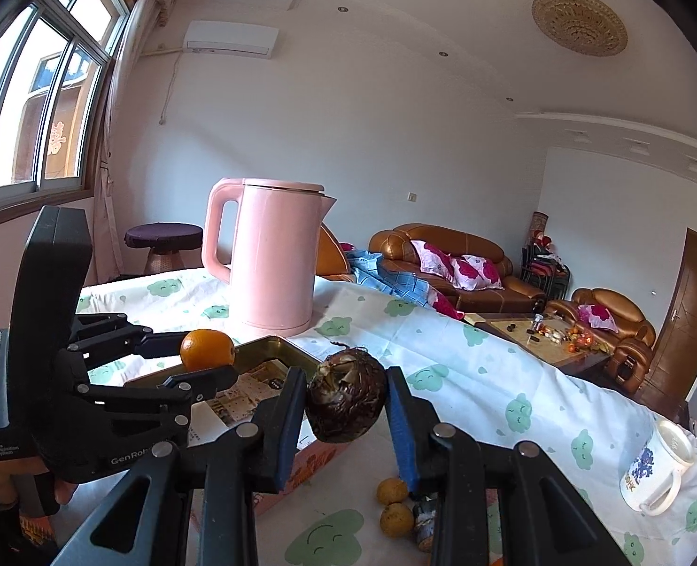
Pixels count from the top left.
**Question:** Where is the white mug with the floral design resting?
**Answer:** It is on the table covered with the white patterned cloth, toward the right side.

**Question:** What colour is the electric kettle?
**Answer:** Light pink

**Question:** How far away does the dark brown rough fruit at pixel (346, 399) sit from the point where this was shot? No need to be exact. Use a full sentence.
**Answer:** Looking through the camera, the dark brown rough fruit at pixel (346, 399) is about 0.1 m away.

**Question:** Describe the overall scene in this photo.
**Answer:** A living room is seen from above a table with a patterned cloth, where black grippers hold round, fruit-like items near a kettle, a box and a mug. Behind the table are brown leather sofas with patterned cushions and a low table with small items on it. A window is on the left and an air conditioner is mounted high on the wall.

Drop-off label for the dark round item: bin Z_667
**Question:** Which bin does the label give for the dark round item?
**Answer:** Bin Z_667

